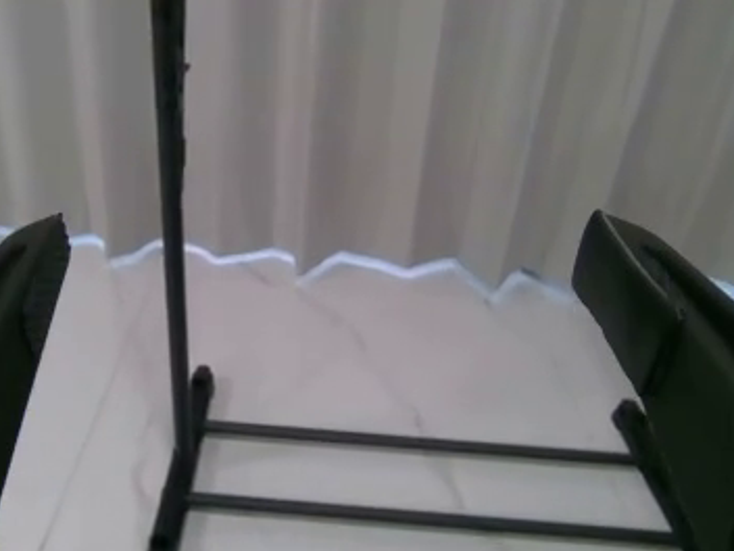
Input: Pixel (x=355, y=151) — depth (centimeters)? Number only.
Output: 142.4
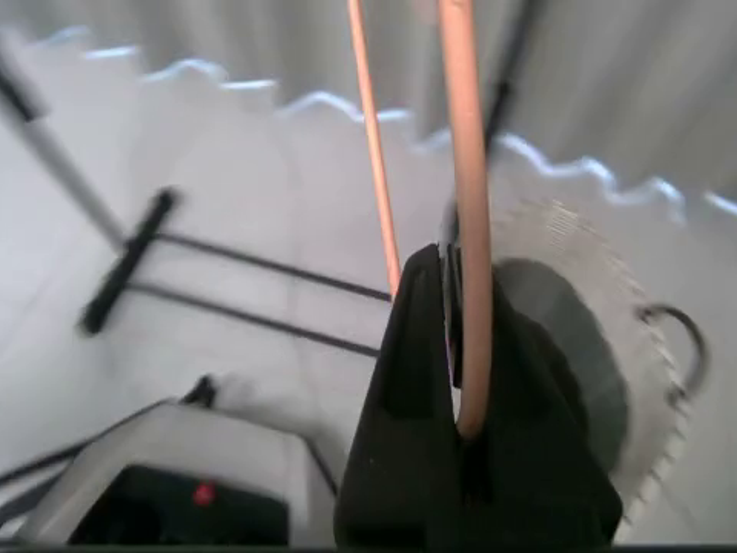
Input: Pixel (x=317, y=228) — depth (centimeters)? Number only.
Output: 128.9
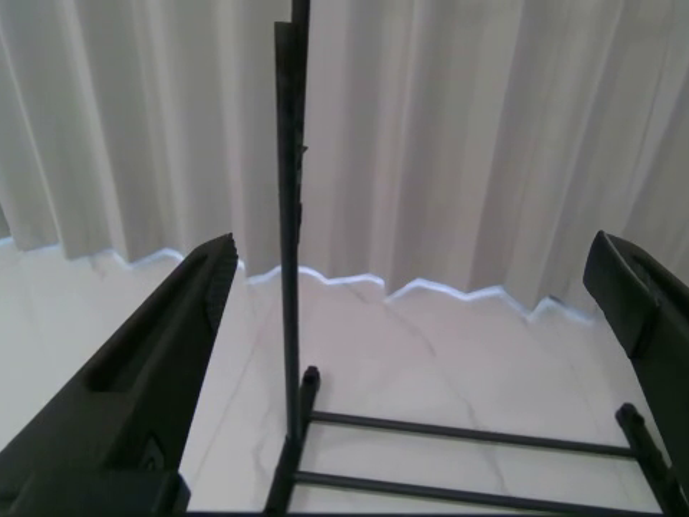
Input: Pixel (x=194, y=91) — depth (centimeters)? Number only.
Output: 123.0
